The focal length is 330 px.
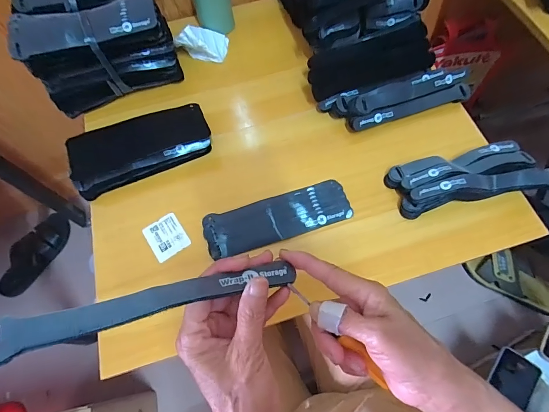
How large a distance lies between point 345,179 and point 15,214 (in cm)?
102.4

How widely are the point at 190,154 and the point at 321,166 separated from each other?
0.202 meters

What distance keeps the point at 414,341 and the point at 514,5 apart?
70.6 centimetres

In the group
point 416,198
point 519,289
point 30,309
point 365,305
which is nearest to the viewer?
point 365,305

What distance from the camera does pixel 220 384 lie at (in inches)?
8.70

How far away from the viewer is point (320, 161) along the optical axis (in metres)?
0.519

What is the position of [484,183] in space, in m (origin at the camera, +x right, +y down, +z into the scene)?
(0.280, -0.030, 0.434)

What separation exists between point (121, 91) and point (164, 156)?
0.529 feet

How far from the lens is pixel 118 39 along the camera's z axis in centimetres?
48.7

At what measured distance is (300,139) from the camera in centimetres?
53.3

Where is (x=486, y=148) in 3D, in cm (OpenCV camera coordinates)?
(30.1, -8.1, 46.0)

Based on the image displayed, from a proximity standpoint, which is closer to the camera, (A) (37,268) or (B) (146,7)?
(B) (146,7)

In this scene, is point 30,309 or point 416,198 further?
point 30,309

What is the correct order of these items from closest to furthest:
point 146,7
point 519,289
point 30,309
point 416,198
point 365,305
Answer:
point 365,305 < point 416,198 < point 146,7 < point 519,289 < point 30,309

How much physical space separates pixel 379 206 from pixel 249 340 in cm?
31.8

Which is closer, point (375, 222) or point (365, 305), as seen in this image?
point (365, 305)

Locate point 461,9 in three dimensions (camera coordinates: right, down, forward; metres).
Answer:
(0.474, -0.496, 0.824)

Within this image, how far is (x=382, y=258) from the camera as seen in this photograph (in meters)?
0.459

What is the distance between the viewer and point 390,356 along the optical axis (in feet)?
0.747

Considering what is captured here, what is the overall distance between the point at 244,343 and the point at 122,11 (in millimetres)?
499

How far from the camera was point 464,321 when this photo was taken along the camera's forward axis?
85.0 cm

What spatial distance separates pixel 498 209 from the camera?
46.9cm

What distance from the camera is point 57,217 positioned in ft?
3.343
